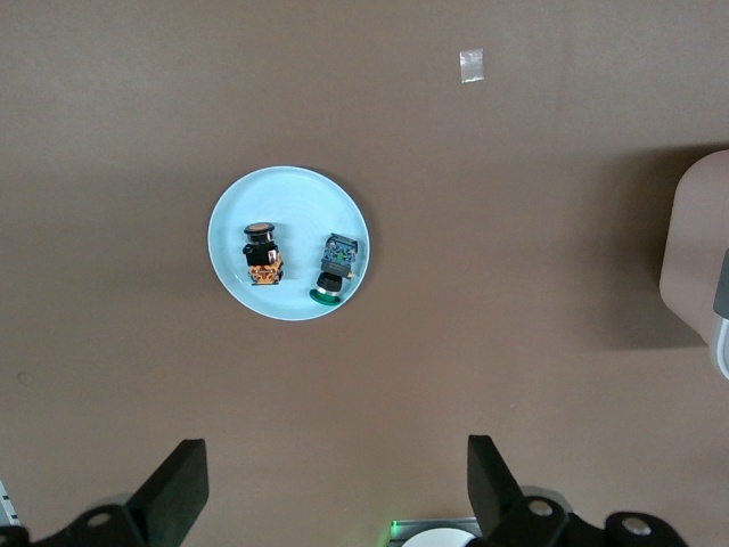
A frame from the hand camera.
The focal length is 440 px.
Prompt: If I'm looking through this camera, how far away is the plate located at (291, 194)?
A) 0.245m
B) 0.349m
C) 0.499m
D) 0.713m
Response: C

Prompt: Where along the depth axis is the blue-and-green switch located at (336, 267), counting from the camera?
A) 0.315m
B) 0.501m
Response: B

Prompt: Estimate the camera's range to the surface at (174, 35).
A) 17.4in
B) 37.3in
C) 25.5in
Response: A

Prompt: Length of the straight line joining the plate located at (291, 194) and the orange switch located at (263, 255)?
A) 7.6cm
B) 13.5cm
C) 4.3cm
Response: A

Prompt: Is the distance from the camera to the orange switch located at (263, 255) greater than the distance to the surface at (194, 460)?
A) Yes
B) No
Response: A

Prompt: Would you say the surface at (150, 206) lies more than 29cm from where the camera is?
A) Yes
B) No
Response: A

